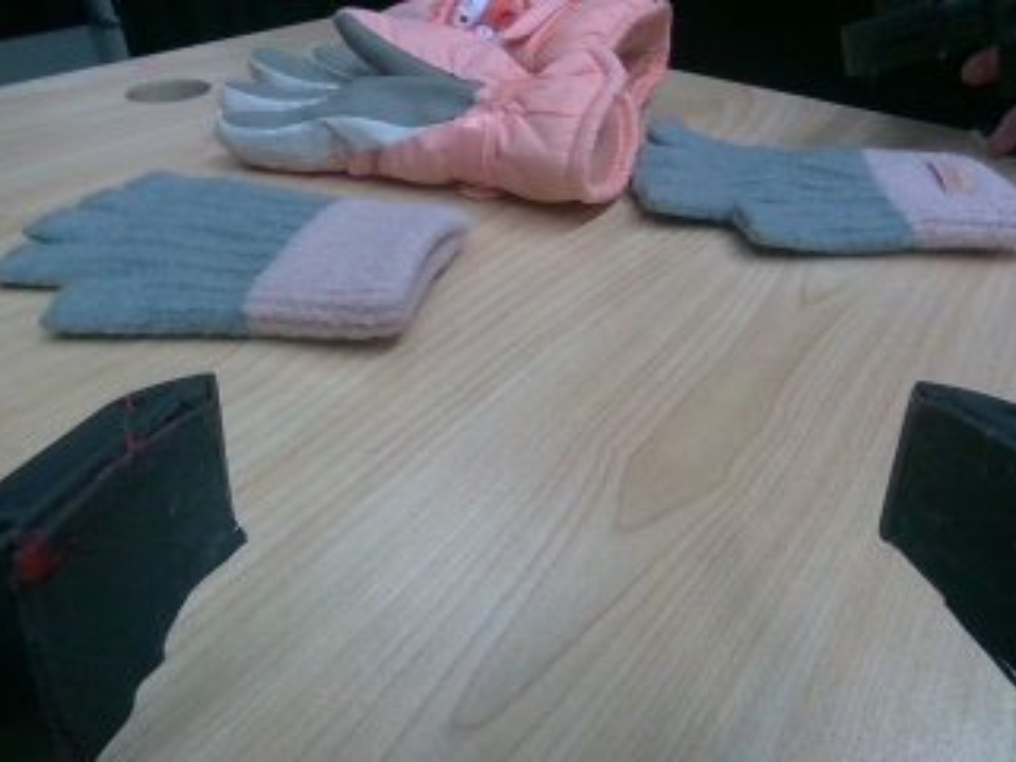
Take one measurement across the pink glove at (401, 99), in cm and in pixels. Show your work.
Real size ≈ 19.0 cm
Opposite edges: (253, 82), (635, 126)
Apparent size = √((635 - 253)² + (126 - 82)²) = 385 px
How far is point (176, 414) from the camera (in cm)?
8.0
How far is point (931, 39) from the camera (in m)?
0.310
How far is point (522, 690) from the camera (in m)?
0.131
